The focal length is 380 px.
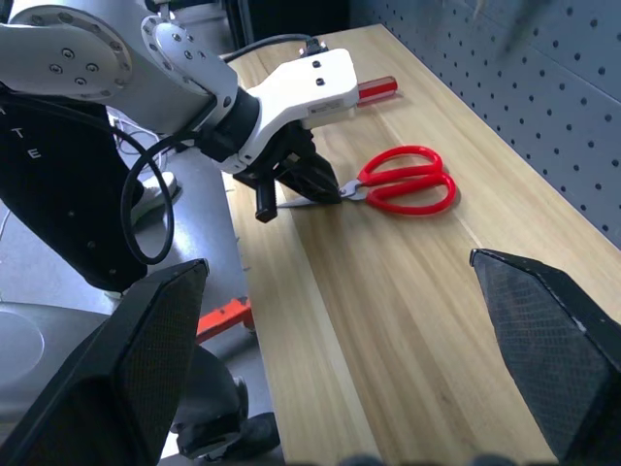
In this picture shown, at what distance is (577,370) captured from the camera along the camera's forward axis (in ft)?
0.21

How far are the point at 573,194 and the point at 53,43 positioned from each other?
15.94 inches

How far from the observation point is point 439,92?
431 mm

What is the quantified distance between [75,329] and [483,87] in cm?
47.5

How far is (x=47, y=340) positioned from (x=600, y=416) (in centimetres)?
33.7

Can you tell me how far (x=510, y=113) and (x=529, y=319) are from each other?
1.263 feet

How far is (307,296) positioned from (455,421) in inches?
5.10

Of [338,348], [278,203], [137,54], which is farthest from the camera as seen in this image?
[278,203]

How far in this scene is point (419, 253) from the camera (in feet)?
1.00

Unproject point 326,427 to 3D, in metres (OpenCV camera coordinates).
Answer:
(0.012, 0.121, 0.235)

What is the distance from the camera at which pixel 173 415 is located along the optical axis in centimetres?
7.6

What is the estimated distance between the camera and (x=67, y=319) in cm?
31.2

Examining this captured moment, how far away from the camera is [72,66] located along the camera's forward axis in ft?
0.63

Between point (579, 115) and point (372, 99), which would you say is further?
point (372, 99)

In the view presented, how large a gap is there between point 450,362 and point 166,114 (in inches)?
9.71

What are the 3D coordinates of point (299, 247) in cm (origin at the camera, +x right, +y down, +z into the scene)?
(-0.6, 1.1, 32.2)

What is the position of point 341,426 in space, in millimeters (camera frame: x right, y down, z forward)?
(21, 121, 234)

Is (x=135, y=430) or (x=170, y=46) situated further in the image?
(x=170, y=46)

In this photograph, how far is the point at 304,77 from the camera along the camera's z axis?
10.21 inches

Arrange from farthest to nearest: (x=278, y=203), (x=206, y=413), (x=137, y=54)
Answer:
1. (x=206, y=413)
2. (x=278, y=203)
3. (x=137, y=54)

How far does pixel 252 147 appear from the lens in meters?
0.26

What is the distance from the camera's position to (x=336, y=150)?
1.281ft
